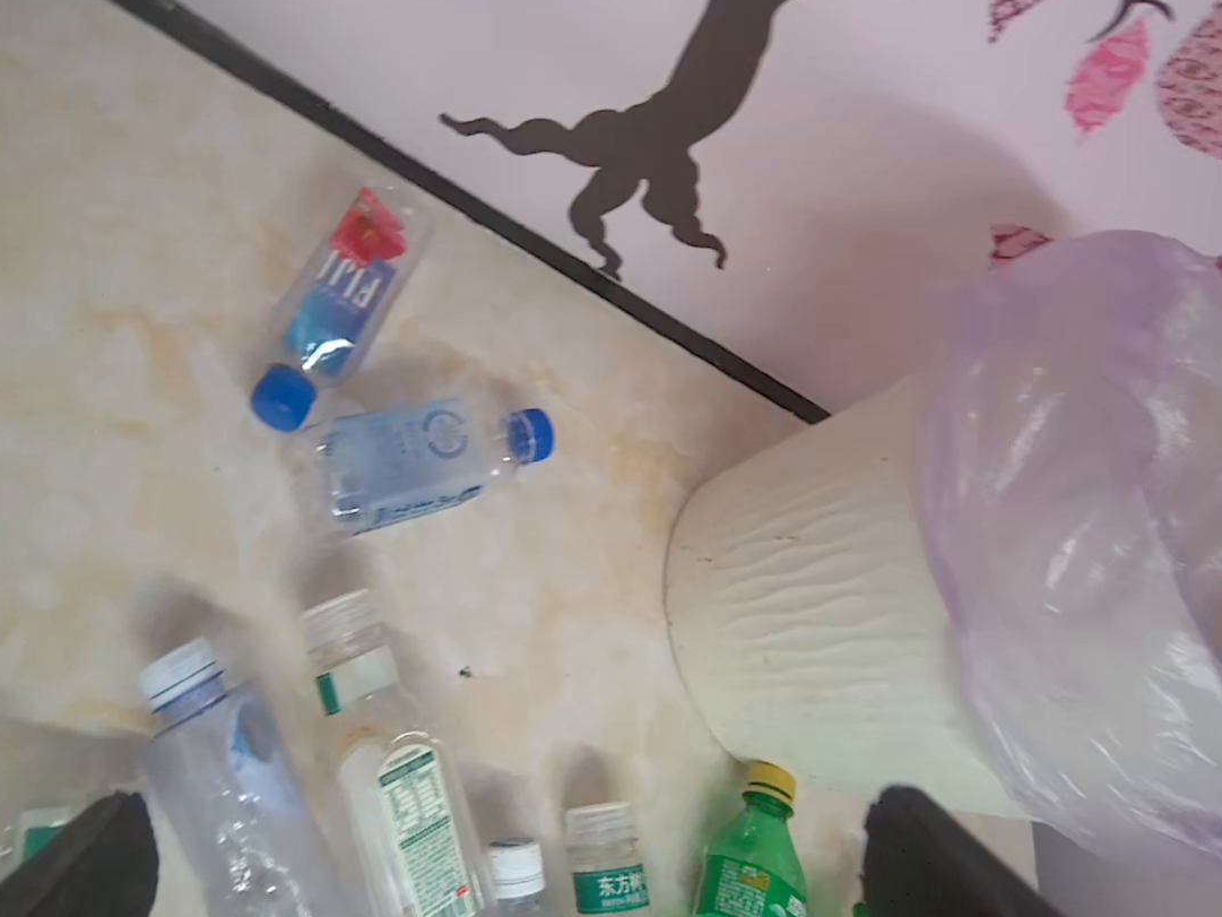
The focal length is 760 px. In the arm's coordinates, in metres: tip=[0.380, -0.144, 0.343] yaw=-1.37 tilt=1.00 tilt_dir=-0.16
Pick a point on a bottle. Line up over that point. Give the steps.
Bottle: pixel (223, 785)
Spot straight below the gripper: (153, 809)
Offset right in the picture ≈ 0.020 m
Offset up in the picture ≈ 0.009 m
Picture right, in the arm's axes = (cos(yaw), sin(yaw)) = (cos(-1.37), sin(-1.37)) = (0.199, -0.980)
Picture up, in the arm's axes = (-sin(yaw), cos(yaw)) = (0.980, 0.199)
Move = offset right · picture right + offset up · picture up = 0.020 · (0.199, -0.980) + 0.009 · (0.980, 0.199) = (0.013, -0.018) m
Target = tip + move = (0.380, -0.144) + (0.013, -0.018) = (0.393, -0.162) m
Distance to move = √(0.013² + (-0.018)²) = 0.022 m
Already lined up (within 0.02 m)? 0.022 ≥ 0.02, so no
